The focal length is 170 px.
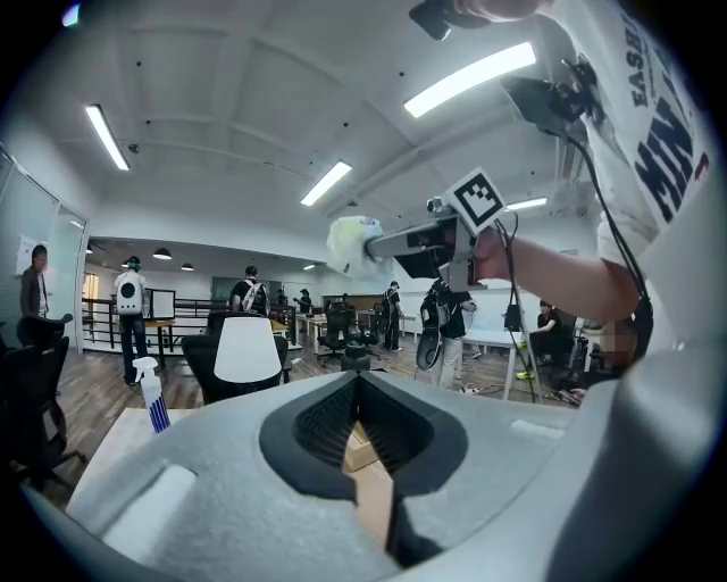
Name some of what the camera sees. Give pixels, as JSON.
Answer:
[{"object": "wooden holder", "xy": [361, 450]}]

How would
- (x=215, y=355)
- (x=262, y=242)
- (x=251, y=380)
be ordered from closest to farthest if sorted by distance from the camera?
1. (x=251, y=380)
2. (x=215, y=355)
3. (x=262, y=242)

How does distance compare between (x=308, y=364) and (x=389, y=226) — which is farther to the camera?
(x=389, y=226)

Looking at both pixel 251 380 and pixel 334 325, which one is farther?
pixel 334 325

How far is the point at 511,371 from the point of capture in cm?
133.0

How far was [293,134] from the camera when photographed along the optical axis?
2044 mm

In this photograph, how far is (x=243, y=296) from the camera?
1.994 meters

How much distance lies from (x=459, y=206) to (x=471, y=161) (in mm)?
3435

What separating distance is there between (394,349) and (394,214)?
3.356 meters

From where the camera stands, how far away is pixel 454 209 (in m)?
0.181

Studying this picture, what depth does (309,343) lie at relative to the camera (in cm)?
430.5

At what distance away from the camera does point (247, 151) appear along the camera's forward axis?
2.215m

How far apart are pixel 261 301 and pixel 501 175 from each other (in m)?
4.566

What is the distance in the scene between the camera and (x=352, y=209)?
13.290ft

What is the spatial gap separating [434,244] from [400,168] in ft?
10.353

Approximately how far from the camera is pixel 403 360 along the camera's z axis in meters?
3.145

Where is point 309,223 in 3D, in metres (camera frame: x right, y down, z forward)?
(-1.186, -1.579, 3.908)

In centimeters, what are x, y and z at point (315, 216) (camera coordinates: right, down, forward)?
(-108.1, -179.7, 401.2)
